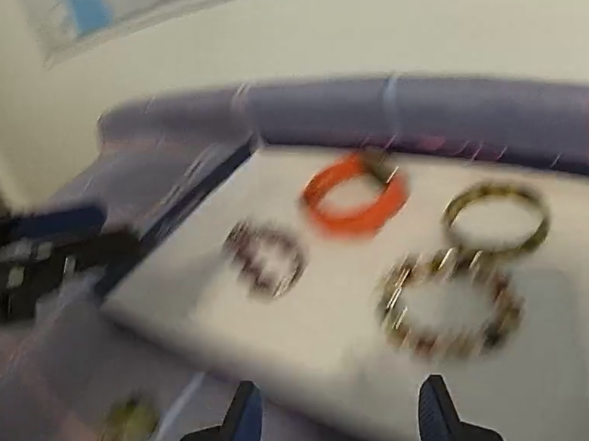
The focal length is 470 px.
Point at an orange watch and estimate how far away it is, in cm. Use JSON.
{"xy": [363, 221], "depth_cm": 27.6}
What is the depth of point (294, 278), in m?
0.275
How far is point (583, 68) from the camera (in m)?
0.275
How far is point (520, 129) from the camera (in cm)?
30.9
